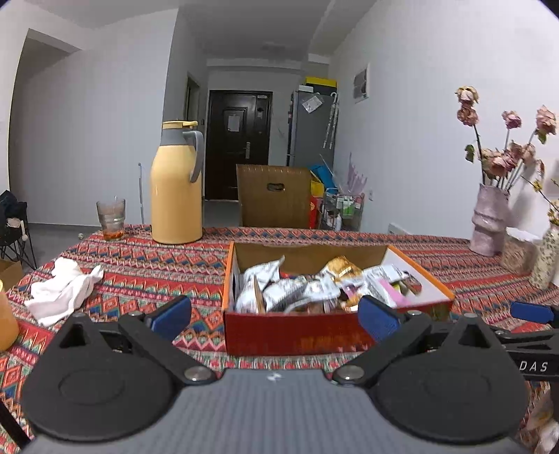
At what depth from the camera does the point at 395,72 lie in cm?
147.4

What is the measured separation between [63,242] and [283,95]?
14.050ft

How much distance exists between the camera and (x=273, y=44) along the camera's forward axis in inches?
126.79

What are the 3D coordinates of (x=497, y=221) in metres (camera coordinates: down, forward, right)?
(-0.040, 0.628, 0.730)

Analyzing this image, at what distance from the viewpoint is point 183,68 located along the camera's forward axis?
107.94 inches

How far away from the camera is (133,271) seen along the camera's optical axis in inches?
18.33

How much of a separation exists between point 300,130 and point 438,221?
88.35 inches

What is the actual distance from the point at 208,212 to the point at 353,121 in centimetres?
251.0

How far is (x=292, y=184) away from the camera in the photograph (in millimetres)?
1326

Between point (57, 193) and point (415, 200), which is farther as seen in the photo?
point (57, 193)

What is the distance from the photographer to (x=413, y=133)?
1.36 meters

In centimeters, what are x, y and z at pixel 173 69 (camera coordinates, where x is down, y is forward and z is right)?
(-188.1, 240.0, -117.2)

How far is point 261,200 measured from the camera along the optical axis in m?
1.28

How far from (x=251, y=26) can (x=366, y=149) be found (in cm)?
236.7

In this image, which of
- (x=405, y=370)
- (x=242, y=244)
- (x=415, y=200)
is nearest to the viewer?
(x=405, y=370)

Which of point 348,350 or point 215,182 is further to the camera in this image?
point 215,182

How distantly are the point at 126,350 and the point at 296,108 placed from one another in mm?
3231

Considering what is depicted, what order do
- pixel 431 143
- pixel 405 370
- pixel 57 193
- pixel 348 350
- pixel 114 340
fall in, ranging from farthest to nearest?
pixel 57 193, pixel 431 143, pixel 348 350, pixel 114 340, pixel 405 370

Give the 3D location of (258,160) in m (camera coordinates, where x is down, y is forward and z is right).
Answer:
(-1.373, 4.770, -0.318)

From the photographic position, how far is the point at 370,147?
201.1 cm

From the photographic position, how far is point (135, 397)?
44 mm

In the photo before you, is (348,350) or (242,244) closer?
(348,350)

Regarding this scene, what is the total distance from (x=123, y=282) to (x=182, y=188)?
10.75 inches
